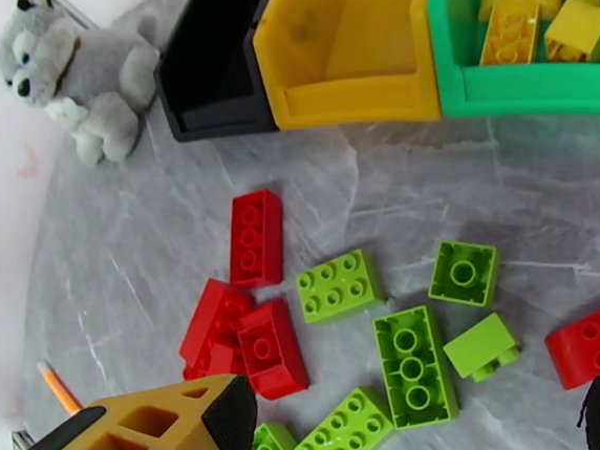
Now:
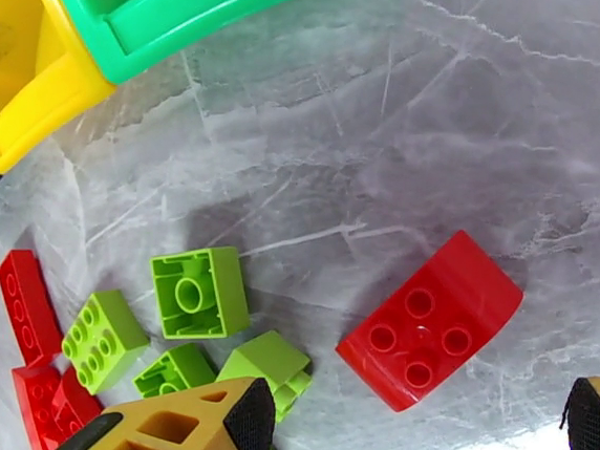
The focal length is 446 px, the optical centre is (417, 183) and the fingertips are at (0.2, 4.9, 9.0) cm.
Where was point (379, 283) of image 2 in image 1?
[586, 305]
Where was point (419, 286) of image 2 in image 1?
out of view
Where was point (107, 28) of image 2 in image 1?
[461, 77]
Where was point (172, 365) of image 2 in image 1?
[423, 316]
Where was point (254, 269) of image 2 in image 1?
[505, 274]
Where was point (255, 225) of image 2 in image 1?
[516, 246]
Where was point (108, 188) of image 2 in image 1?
[392, 182]
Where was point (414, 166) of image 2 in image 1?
out of view
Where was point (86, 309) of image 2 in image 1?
[348, 257]
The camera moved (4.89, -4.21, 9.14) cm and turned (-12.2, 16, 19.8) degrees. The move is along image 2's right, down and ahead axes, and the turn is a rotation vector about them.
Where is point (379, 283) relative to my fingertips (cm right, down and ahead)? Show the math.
Match in image 1: (586, 305)
Lens distortion: small
Without the rotation = (586, 305) rotated by (12.2, -16, -19.8) degrees = (466, 166)
Parallax in y = 166 − 283 = -117 px
Pixels from centre = 166 − 183 = -17 px
Depth = (focal length × move down − pixels from centre × move ahead) ÷ parallax = (446 × (-4.21) − (-17) × 9.14) ÷ (-117) = (-1877.66 − (-155.38)) ÷ (-117) = -1722.28 ÷ (-117) = 14.7 cm
Right of the camera = (x − centre x) × depth ÷ focal length = (379 − 417) × 14.7 ÷ 446 = -1.3 cm
Down from the camera = (y − centre y) × depth ÷ focal length = (283 − 183) × 14.7 ÷ 446 = 3.3 cm
Offset = (right, down, depth) − fingertips = (-1.3, 3.3, 14.7) − (0.2, 4.9, 9.0) = (-1.5, -1.6, 5.7) cm
Would closing now pinch that exact spot? no
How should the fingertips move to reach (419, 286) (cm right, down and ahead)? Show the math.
Match in image 1: out of view, so can't triangulate
Depth ≈ 13.2 cm
Right of the camera = (x − centre x) × depth ÷ focal length = (419 − 417) × 13.2 ÷ 446 = 0.1 cm
Down from the camera = (y − centre y) × depth ÷ focal length = (286 − 183) × 13.2 ÷ 446 = 3.0 cm
Offset = (right, down, depth) − fingertips = (0.1, 3.0, 13.2) − (0.2, 4.9, 9.0) = (-0.1, -1.9, 4.2) cm
Would closing now pinch that exact spot? no
